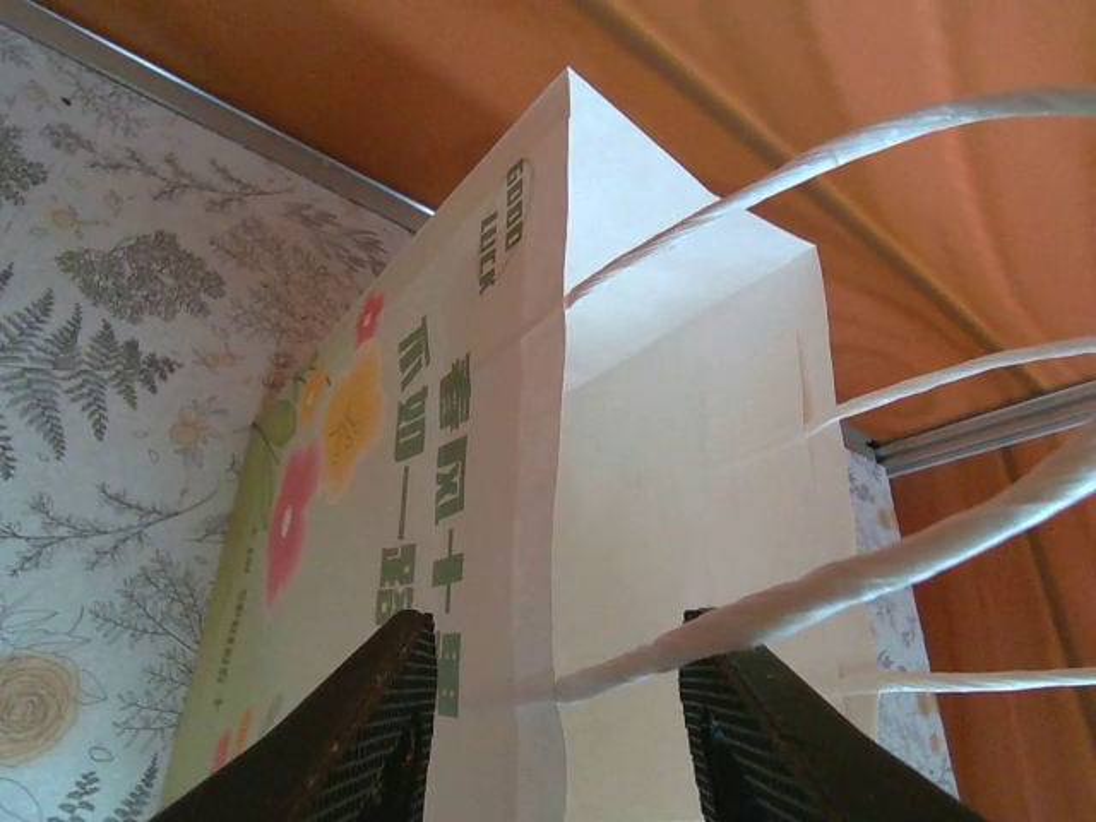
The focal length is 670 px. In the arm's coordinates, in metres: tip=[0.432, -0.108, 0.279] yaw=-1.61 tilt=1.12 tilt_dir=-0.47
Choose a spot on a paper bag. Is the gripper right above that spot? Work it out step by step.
Paper bag: at (511, 463)
Where the gripper would land: (560, 639)
Offset right in the picture ≈ 0.008 m (measured parallel to the ground, though from here the point appears left of the landing spot)
Offset up in the picture ≈ 0.038 m
Picture right, in the arm's axes = (cos(yaw), sin(yaw)) = (cos(-1.61), sin(-1.61)) = (-0.039, -0.999)
Picture up, in the arm's axes = (-sin(yaw), cos(yaw)) = (0.999, -0.039)
Move = offset right × picture right + offset up × picture up = 0.008 × (-0.039, -0.999) + 0.038 × (0.999, -0.039) = (0.038, -0.009) m
Goal = tip + move = (0.432, -0.108) + (0.038, -0.009) = (0.470, -0.117) m
Distance to move = √(0.038² + (-0.009)²) = 0.039 m
Lined up (within 0.02 m)? 0.039 ≥ 0.02, so no
